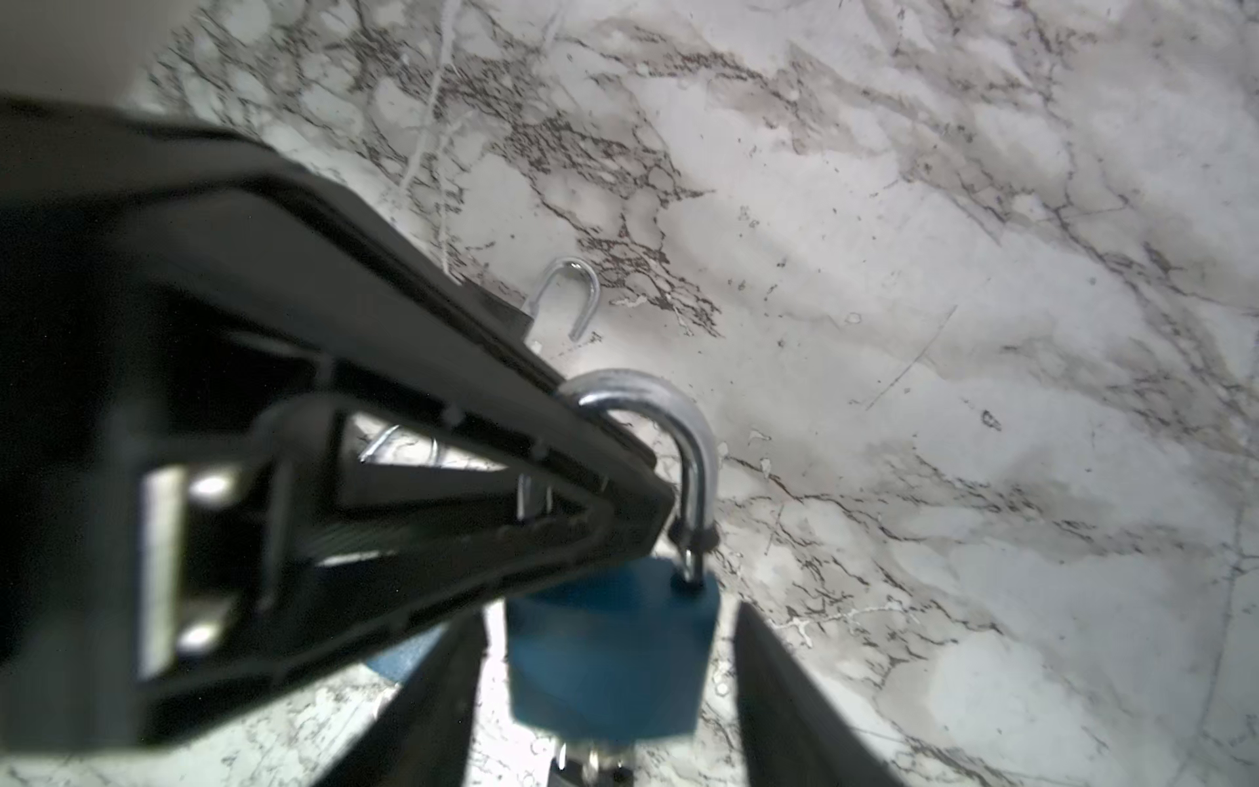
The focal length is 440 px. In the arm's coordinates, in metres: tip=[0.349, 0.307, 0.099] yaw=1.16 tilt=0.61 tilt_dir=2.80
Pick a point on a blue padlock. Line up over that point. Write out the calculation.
Blue padlock: at (614, 654)
Going straight down, the gripper lands at: (606, 629)
Gap right in the picture ≈ 0.003 m
Gap up in the picture ≈ 0.001 m
Picture right, in the arm's axes = (cos(yaw), sin(yaw)) = (cos(1.16), sin(1.16)) = (0.399, 0.917)
Picture up, in the arm's axes = (-sin(yaw), cos(yaw)) = (-0.917, 0.399)
Move = gap right × picture right + gap up × picture up = 0.003 × (0.399, 0.917) + 0.001 × (-0.917, 0.399) = (0.000, 0.003) m
Target = tip + move = (0.349, 0.307) + (0.000, 0.003) = (0.349, 0.310) m
Length of the move = √(0.000² + 0.003²) = 0.003 m
Already lined up (within 0.02 m)? 0.003 < 0.02, so yes
